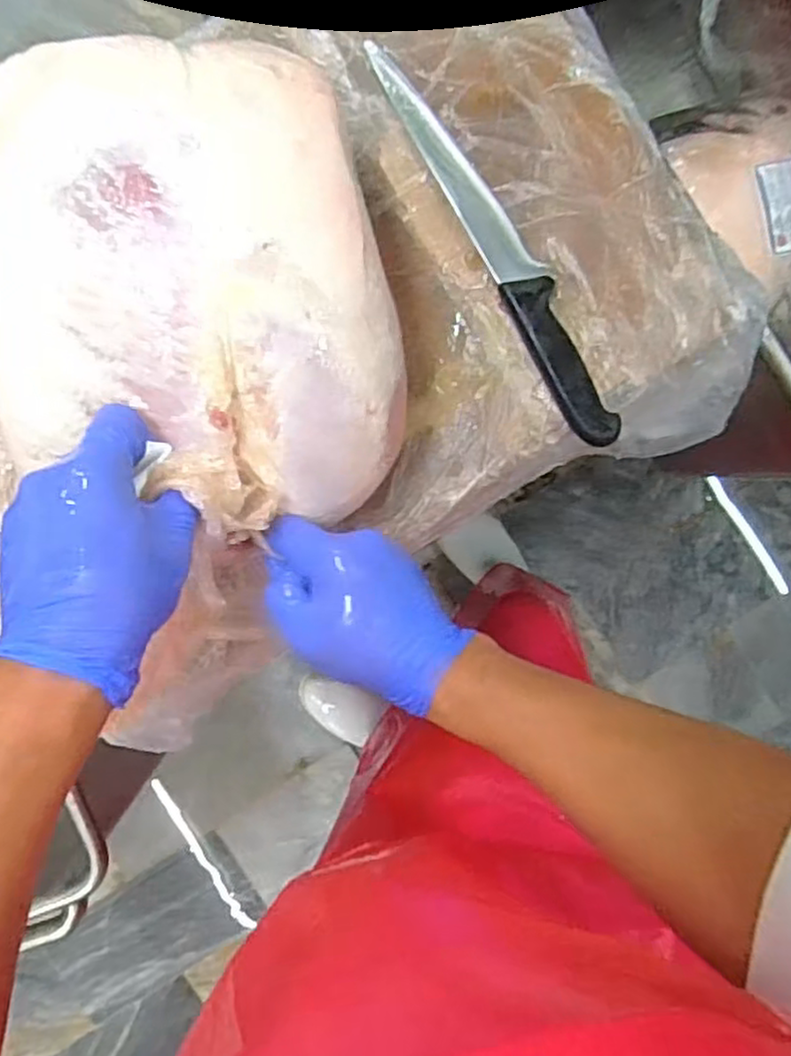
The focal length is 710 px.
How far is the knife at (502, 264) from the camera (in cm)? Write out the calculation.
Edges: (383, 47), (605, 447)
Real size across the line of sight: about 33.1 cm
Apparent size = sqrt((605 - 383)^2 + (447 - 47)^2) = 457 px
Distance from the camera = focal length * real size / apparent size = 710 * 33.1 / 457 = 51.4 cm
